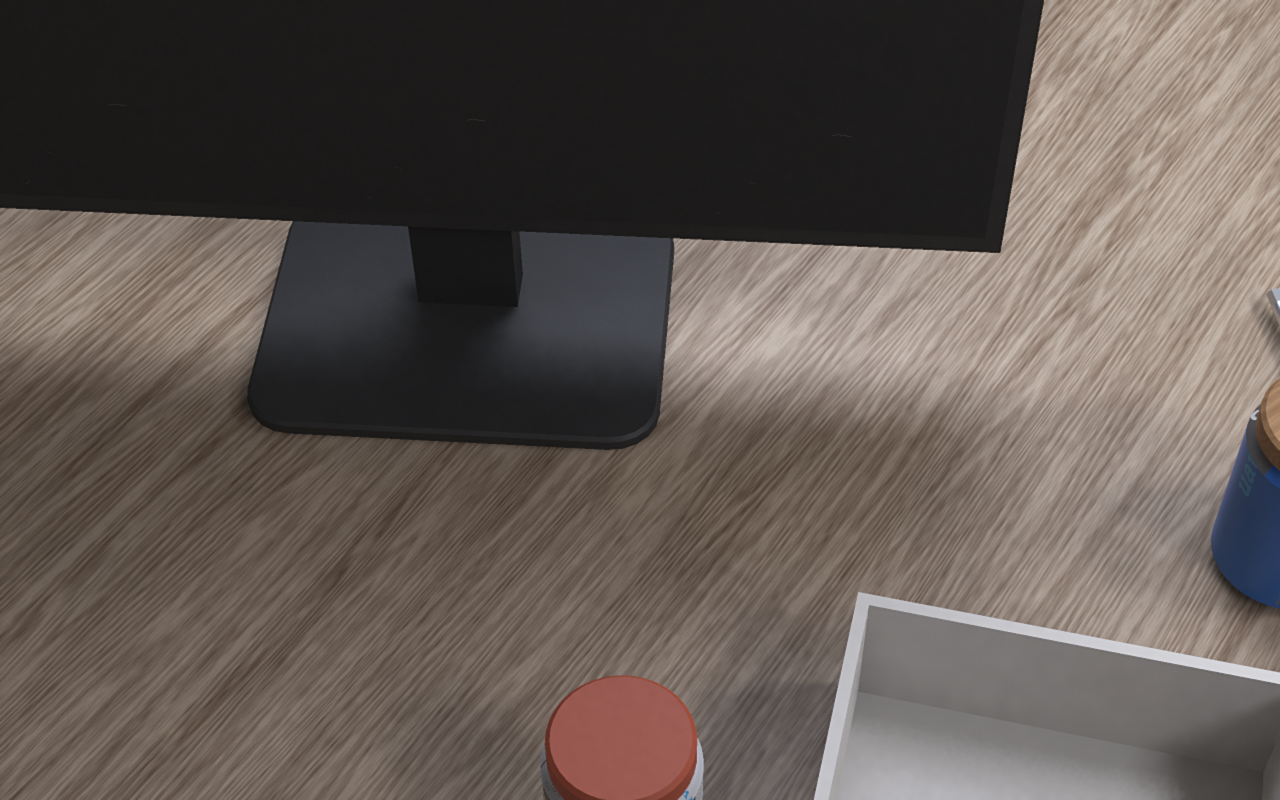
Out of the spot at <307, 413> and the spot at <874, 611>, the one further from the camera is the spot at <307, 413>.
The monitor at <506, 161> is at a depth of 40.6 inches.
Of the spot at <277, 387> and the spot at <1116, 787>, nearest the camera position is the spot at <1116, 787>.
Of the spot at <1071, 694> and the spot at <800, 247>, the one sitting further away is the spot at <800, 247>.
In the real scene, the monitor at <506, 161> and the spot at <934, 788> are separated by 14.6 inches, point to point.
